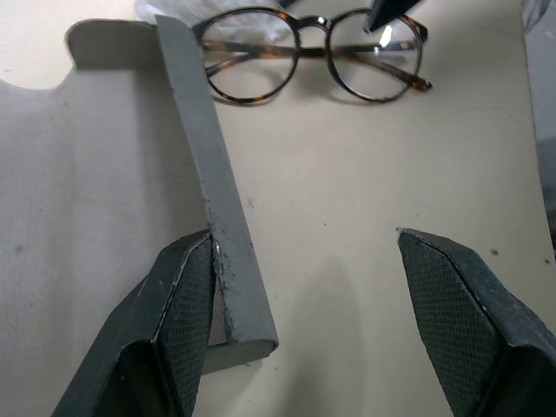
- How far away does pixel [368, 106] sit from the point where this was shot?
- 17.3 cm
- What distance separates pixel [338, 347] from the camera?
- 11.3 cm
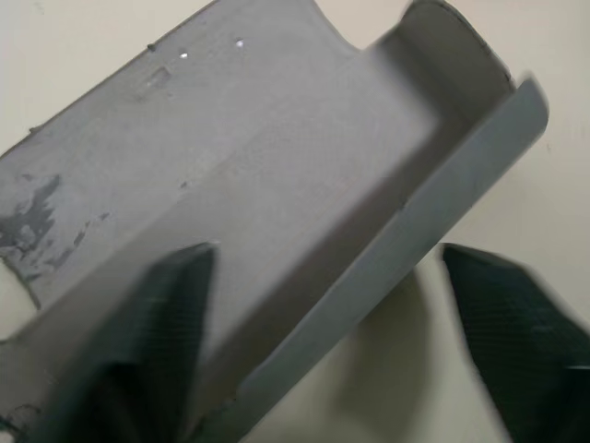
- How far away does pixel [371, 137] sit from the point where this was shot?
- 11.7 cm
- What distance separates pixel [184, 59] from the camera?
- 12.4 cm
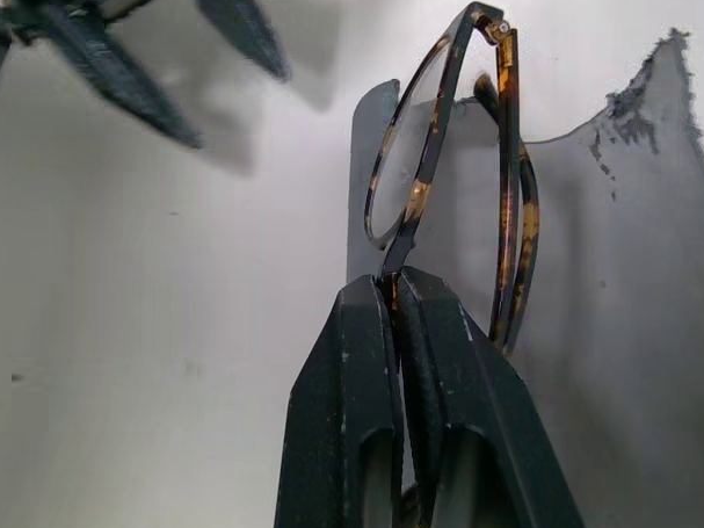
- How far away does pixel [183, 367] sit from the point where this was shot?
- 15.0 cm
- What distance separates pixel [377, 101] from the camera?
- 18.8 cm
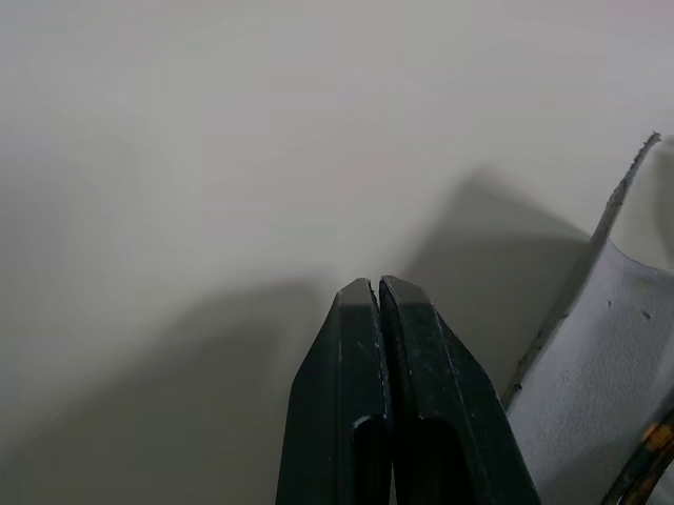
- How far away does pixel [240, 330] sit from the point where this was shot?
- 10.7 cm
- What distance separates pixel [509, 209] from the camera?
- 14.2 cm
